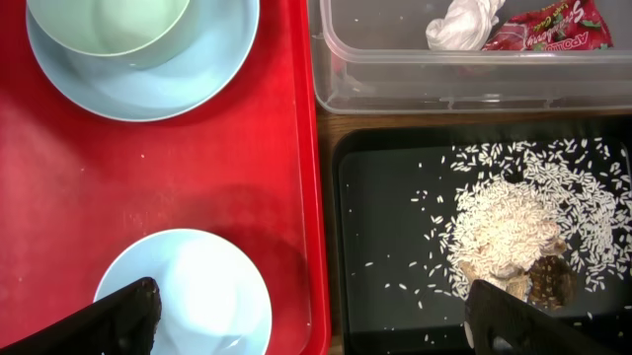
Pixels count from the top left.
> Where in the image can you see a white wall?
Not in view
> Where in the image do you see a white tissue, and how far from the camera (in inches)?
(x=464, y=24), 9.5 inches
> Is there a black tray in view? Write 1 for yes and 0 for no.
1
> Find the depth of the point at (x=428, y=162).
10.5 inches
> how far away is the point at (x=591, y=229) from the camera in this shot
10.4 inches
